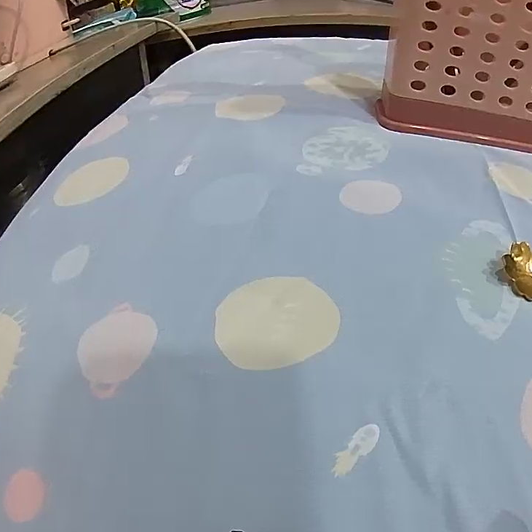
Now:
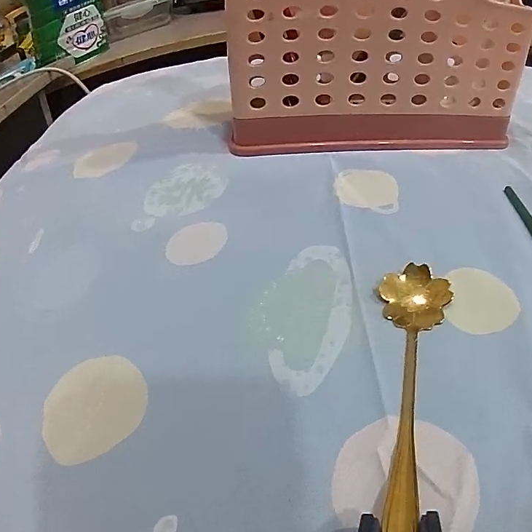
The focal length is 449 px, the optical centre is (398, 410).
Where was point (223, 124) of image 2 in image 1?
[364, 99]
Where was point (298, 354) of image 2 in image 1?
[483, 305]
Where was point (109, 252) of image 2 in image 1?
[275, 187]
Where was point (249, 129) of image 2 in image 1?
[405, 108]
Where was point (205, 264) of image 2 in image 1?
[383, 215]
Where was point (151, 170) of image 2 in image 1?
[304, 125]
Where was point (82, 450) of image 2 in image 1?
[267, 357]
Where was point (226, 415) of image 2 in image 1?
[424, 345]
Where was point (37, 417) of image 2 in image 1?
[206, 321]
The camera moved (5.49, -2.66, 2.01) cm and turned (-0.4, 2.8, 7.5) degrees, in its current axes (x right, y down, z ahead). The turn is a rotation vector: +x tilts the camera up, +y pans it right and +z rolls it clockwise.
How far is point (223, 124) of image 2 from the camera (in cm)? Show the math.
Same point in image 1: (364, 99)
Lens distortion: too large to triangulate
Depth ≈ 24.5 cm
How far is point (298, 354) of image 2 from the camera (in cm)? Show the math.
Same point in image 1: (483, 305)
Lens distortion: small
Without the rotation = (483, 305) rotated by (0.4, -2.8, -7.5) degrees = (446, 294)
Shift in x = 446 − 298 = 148 px
Pixels from centre = 446 − 398 = 48 px
Depth = (focal length × move right − pixels from centre × move ahead) / shift = (449 × 5.49 − 48 × 2.01) / 148 = (2465.01 − 96.48) / 148 = 2368.53 / 148 = 16.0 cm
